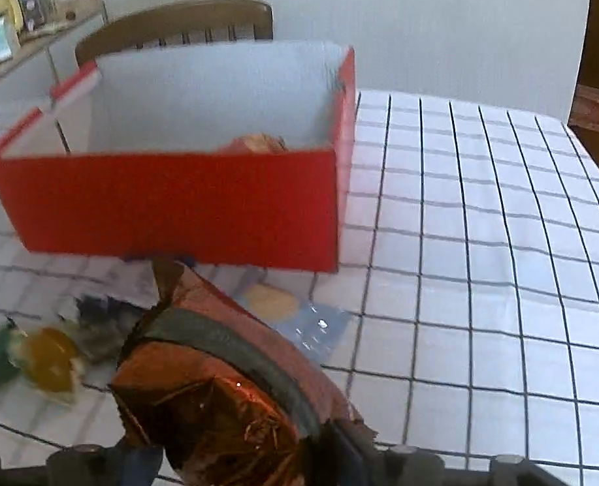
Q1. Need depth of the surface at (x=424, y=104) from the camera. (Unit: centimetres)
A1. I'd say 58.6 centimetres.

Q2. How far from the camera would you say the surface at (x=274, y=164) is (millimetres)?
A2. About 297 millimetres from the camera.

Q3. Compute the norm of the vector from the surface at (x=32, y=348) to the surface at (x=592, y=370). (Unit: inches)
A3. 15.1 inches

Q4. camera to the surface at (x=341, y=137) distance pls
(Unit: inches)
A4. It's about 12.9 inches away.

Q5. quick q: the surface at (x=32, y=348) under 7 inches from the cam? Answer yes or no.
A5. No

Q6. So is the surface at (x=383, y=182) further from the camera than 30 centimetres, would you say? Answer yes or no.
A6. Yes

